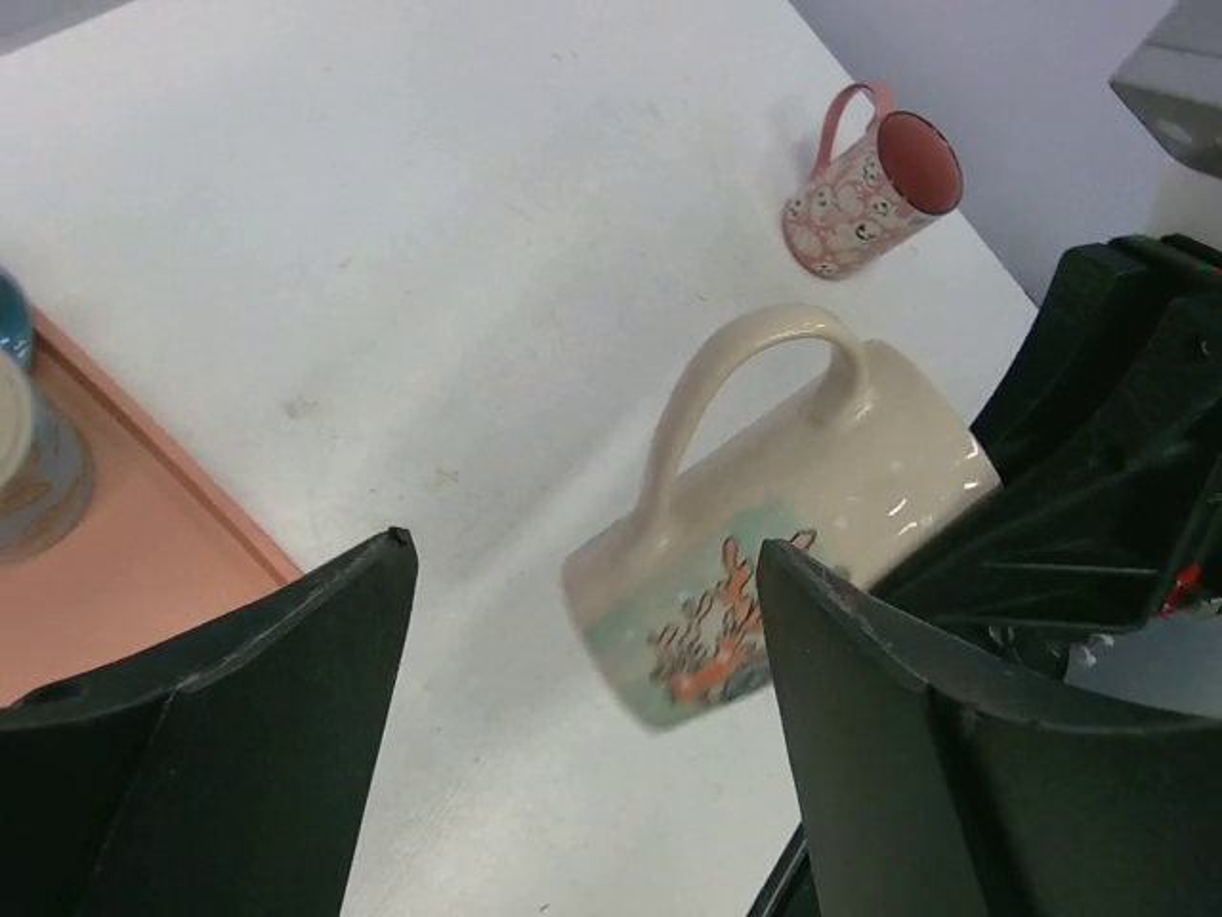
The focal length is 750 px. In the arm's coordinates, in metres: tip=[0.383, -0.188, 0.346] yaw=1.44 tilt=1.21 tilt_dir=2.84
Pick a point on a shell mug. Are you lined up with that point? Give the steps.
Shell mug: pixel (860, 467)
Where the gripper would land if it went straight down: (371, 638)
Gap right in the image ≈ 0.103 m
Gap up in the image ≈ 0.040 m
Image right, in the arm's axes = (cos(yaw), sin(yaw)) = (cos(1.44), sin(1.44)) = (0.130, 0.991)
Image up, in the arm's axes = (-sin(yaw), cos(yaw)) = (-0.991, 0.130)
Move = gap right * image right + gap up * image up = 0.103 * (0.130, 0.991) + 0.040 * (-0.991, 0.130) = (-0.026, 0.107) m
New position = tip + move = (0.383, -0.188) + (-0.026, 0.107) = (0.357, -0.081) m
Distance to move = sqrt((-0.026)^2 + 0.107^2) = 0.110 m
Lined up (within 0.02 m)? 0.110 >= 0.02, so no
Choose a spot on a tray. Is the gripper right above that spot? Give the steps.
Tray: pixel (163, 554)
Where the gripper would land if it went straight down: (371, 638)
Gap right in the image ≈ -0.113 m
Gap up in the image ≈ 0.038 m
Image right, in the arm's axes = (cos(yaw), sin(yaw)) = (cos(1.44), sin(1.44)) = (0.130, 0.991)
Image up, in the arm's axes = (-sin(yaw), cos(yaw)) = (-0.991, 0.130)
Move = gap right * image right + gap up * image up = -0.113 * (0.130, 0.991) + 0.038 * (-0.991, 0.130) = (-0.052, -0.107) m
New position = tip + move = (0.383, -0.188) + (-0.052, -0.107) = (0.331, -0.295) m
Distance to move = sqrt((-0.052)^2 + (-0.107)^2) = 0.119 m
Lined up (within 0.02 m)? 0.119 >= 0.02, so no
